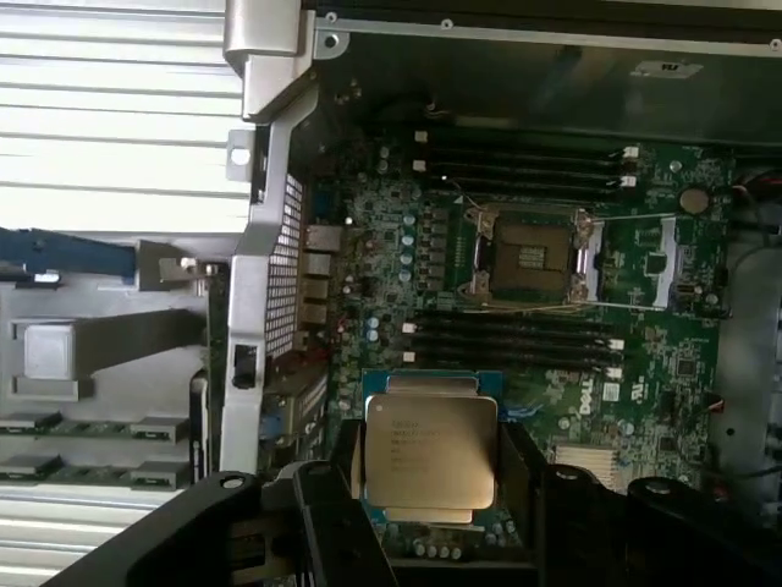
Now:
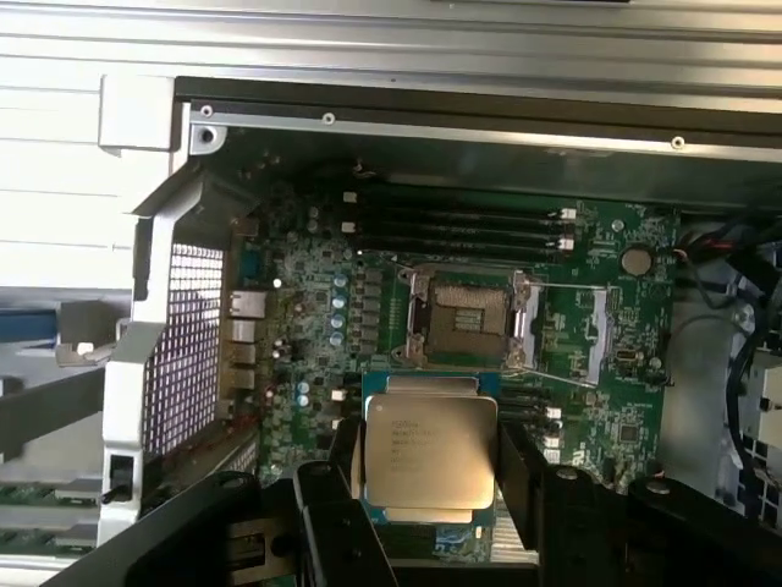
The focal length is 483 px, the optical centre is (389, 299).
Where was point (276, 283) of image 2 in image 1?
[348, 220]
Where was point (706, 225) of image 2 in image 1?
[757, 169]
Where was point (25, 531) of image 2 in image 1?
[98, 467]
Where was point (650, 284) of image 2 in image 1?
[707, 223]
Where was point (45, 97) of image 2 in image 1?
[117, 46]
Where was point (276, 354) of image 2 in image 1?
[347, 289]
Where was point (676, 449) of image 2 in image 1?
[731, 382]
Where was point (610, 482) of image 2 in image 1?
[669, 413]
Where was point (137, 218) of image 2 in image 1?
[254, 125]
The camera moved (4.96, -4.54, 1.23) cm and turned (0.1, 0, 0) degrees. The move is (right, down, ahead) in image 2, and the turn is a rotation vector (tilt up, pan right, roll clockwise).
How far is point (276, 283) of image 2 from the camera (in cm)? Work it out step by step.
In image 1: (348, 220)
Lens distortion: small
Corrected for the turn = (348, 220) rotated by (-0.1, 0, 0) degrees = (348, 221)
Disparity in x = 348 − 276 = 72 px
Pixels from centre = 348 − 389 = -41 px
Depth = (focal length × move right − pixels from centre × move ahead) ÷ disparity = (483 × 4.96 − (-41) × 1.23) ÷ 72 = (2395.68 − (-50.43)) ÷ 72 = 2446.11 ÷ 72 = 34.0 cm
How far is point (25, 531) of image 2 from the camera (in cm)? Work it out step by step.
In image 1: (98, 467)
Lens distortion: small
Corrected for the turn = (98, 467) rotated by (-0.1, 0, 0) degrees = (98, 468)
Disparity in x = 98 − 25 = 73 px
Pixels from centre = 98 − 389 = -291 px
Depth = (focal length × move right − pixels from centre × move ahead) ÷ disparity = (483 × 4.96 − (-291) × 1.23) ÷ 73 = (2395.68 − (-357.93)) ÷ 73 = 2753.61 ÷ 73 = 37.7 cm
